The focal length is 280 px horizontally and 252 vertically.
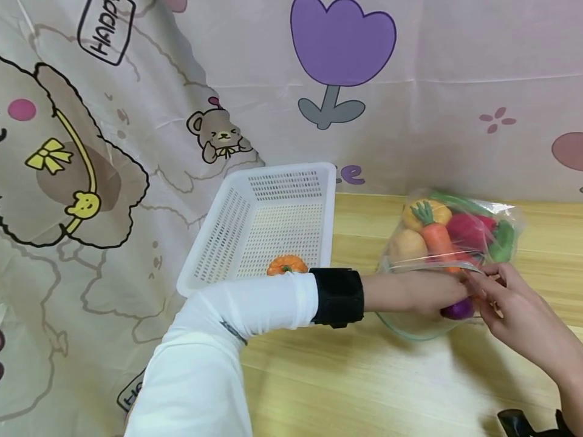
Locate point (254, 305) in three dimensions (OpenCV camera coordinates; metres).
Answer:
(-0.036, 0.095, 0.280)

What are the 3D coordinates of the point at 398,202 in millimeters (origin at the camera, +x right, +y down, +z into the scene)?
(245, -41, 616)

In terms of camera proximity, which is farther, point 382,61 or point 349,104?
point 349,104

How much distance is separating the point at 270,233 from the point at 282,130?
25.2 cm

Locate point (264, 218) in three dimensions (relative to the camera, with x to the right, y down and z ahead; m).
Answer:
(-0.066, 0.001, 0.692)

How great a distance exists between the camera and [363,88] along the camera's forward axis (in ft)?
1.387

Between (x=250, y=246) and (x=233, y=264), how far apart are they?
60mm

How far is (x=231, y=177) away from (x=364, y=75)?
1.282 ft

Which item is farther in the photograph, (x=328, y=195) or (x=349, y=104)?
(x=328, y=195)

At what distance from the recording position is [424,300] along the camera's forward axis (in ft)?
1.024

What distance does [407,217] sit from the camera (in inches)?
20.77

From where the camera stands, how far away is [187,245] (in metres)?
0.584

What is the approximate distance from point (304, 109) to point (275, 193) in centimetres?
25.7

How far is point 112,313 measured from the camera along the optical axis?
46.4 centimetres

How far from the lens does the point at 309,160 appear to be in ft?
2.058

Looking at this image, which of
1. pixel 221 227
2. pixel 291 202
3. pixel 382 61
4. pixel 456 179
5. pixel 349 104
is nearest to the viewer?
pixel 382 61

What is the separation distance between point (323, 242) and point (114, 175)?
33.6cm

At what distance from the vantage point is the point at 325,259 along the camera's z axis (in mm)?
458

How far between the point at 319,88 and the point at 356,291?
1.175 feet

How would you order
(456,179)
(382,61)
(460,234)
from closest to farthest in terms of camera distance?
(382,61), (460,234), (456,179)

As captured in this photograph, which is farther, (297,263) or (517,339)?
(297,263)

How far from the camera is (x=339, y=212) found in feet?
2.154

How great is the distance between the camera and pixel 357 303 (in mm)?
291
